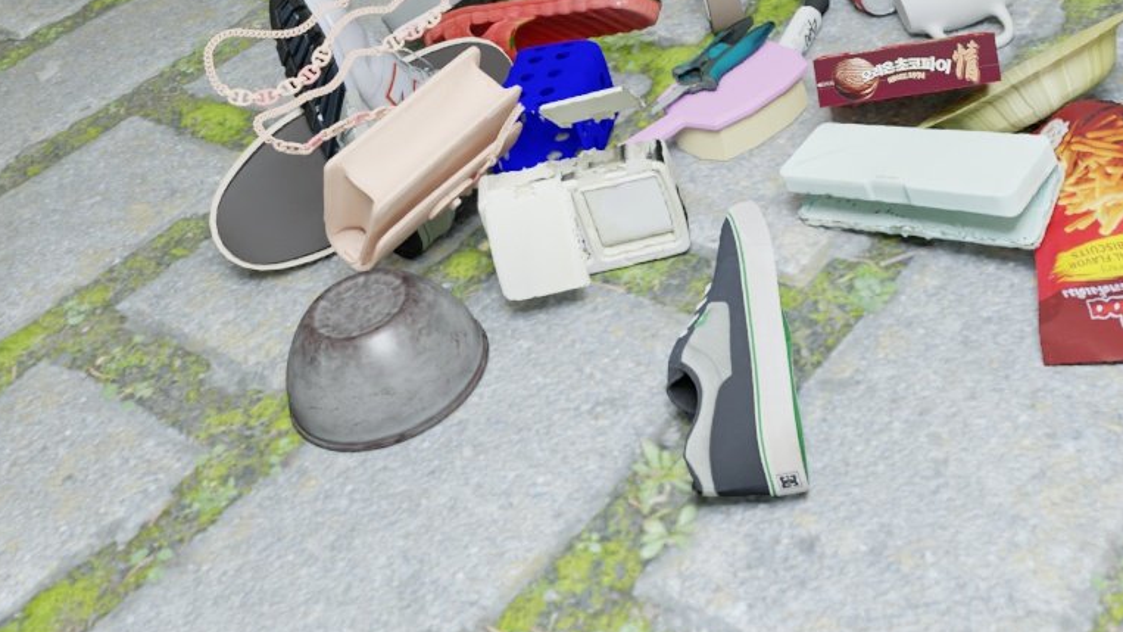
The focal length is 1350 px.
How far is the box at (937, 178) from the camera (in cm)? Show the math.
Edges: (781, 176), (1058, 194)
Actual span parallel to the image plane ≈ 19.4 cm
Apparent span = √((1058 - 781)² + (194 - 176)²) = 278 px
Distance from the camera = focal length · actual span / apparent span = 1350 · 19.4 / 278 = 94.2 cm
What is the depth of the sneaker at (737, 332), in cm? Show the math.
Edges: (730, 207), (773, 497)
Actual span parallel to the image plane ≈ 18.7 cm
Apparent span = √((773 - 730)² + (497 - 207)²) = 293 px
Distance from the camera = focal length · actual span / apparent span = 1350 · 18.7 / 293 = 86.2 cm
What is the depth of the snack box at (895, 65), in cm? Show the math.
Edges: (815, 83), (998, 55)
Actual span parallel to the image plane ≈ 14.5 cm
Apparent span = √((998 - 815)² + (83 - 55)²) = 185 px
Distance from the camera = focal length · actual span / apparent span = 1350 · 14.5 / 185 = 105.8 cm
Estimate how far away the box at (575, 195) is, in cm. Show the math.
Edges: (480, 218), (669, 161)
Actual span parallel to the image plane ≈ 13.9 cm
Apparent span = √((669 - 480)² + (218 - 161)²) = 197 px
Distance from the camera = focal length · actual span / apparent span = 1350 · 13.9 / 197 = 95.3 cm
